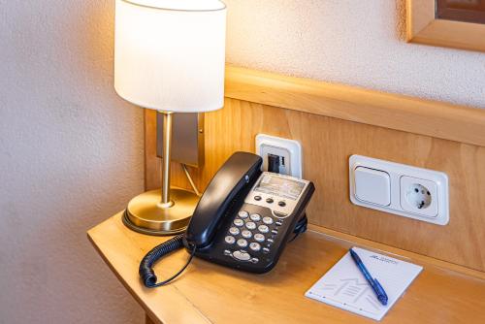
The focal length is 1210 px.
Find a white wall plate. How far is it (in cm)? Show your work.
Pixel: (402, 189)
Opposite edges: (349, 174), (448, 204)
Apparent span = √((448 − 349)² + (204 − 174)²) = 103 px
Real span ≈ 14.6 cm
Depth = focal length × real span / apparent span = 1210 × 14.6 / 103 = 171.5 cm
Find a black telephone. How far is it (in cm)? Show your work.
Pixel: (241, 218)
Opposite edges: (142, 276), (308, 181)
Apparent span = √((308 − 142)² + (276 − 181)²) = 191 px
Real span ≈ 27.2 cm
Depth = focal length × real span / apparent span = 1210 × 27.2 / 191 = 172.3 cm
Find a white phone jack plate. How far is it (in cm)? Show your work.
Pixel: (282, 151)
Opposite edges: (256, 137), (302, 168)
Apparent span = √((302 − 256)² + (168 − 137)²) = 55 px
Real span ≈ 8.2 cm
Depth = focal length × real span / apparent span = 1210 × 8.2 / 55 = 180.4 cm
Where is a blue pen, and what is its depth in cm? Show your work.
Pixel: (370, 278)
Opposite edges: (350, 248), (386, 304)
Apparent span = √((386 − 350)² + (304 − 248)²) = 67 px
Real span ≈ 8.9 cm
Depth = focal length × real span / apparent span = 1210 × 8.9 / 67 = 160.7 cm
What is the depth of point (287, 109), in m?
1.78
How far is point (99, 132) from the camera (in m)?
2.09
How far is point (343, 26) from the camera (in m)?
1.74
